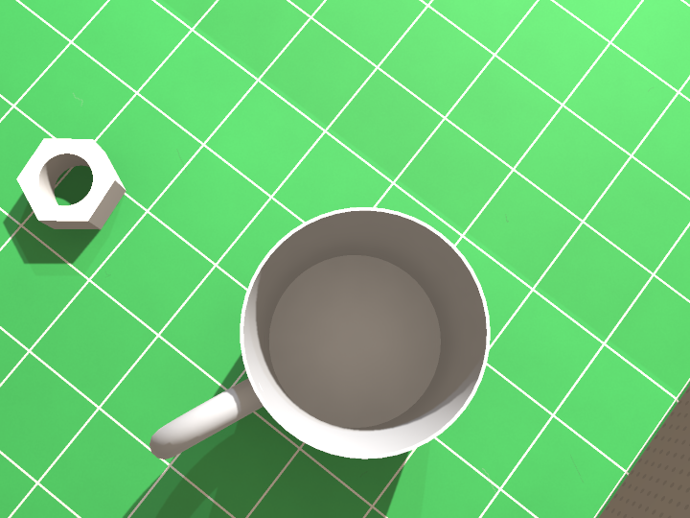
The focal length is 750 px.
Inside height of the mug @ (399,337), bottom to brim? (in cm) 7.0 cm
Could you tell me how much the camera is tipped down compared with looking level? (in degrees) 81°
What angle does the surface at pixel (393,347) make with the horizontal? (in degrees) 0°
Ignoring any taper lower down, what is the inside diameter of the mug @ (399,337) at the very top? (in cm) 7.3 cm
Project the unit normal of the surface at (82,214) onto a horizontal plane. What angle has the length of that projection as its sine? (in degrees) 0°
